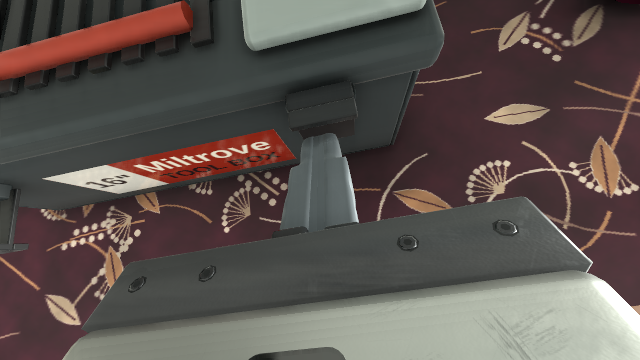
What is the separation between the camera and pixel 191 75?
0.14 m

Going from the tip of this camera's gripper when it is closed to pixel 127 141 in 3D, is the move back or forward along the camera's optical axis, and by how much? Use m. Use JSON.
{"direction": "forward", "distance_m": 0.023}

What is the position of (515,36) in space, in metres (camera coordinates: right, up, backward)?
(0.208, 0.153, -0.271)

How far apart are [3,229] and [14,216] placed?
0.038 ft

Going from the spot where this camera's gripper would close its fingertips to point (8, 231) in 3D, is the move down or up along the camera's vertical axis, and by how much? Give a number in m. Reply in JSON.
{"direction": "down", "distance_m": 0.059}

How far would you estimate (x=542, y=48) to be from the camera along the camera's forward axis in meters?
0.26

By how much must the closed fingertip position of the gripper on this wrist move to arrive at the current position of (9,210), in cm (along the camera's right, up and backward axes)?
(-25.3, -4.3, -5.5)

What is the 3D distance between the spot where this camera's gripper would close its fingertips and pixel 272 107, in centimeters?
4.4

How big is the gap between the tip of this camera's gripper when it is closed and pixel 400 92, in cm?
6.7

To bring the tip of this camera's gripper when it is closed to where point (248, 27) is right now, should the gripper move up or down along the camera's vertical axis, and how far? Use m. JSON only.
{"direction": "up", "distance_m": 0.055}

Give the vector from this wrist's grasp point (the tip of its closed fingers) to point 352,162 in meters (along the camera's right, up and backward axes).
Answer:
(0.032, 0.000, -0.115)

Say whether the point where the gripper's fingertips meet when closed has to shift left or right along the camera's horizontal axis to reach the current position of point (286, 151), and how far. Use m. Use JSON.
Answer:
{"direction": "left", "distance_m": 0.032}

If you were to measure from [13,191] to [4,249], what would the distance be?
4.7cm

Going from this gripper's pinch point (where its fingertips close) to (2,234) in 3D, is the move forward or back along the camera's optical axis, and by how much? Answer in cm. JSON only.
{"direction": "forward", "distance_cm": 5.1}

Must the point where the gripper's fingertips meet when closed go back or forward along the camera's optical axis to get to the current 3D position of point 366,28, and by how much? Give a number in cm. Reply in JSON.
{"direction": "back", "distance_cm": 2.5}

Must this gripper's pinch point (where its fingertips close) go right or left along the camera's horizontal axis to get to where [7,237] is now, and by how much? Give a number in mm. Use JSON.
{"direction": "left", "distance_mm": 248}

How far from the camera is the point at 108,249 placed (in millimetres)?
286

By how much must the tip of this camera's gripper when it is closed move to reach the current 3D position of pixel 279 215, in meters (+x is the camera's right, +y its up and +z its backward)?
(-0.044, -0.055, -0.113)

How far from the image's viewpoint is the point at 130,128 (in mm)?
149
